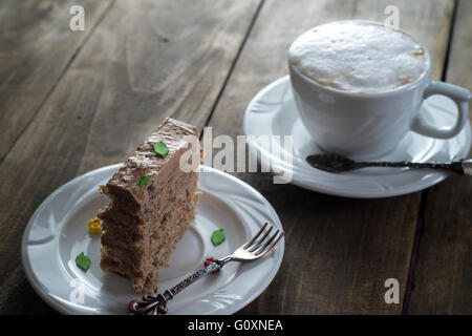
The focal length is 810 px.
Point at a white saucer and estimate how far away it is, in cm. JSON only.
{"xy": [188, 257], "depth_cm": 53.7}
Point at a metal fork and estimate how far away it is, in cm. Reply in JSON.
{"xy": [237, 255], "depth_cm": 51.9}
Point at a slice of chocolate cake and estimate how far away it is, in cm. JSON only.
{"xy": [151, 204], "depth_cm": 50.3}
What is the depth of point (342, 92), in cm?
56.0
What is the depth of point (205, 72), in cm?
72.1
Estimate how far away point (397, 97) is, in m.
0.562
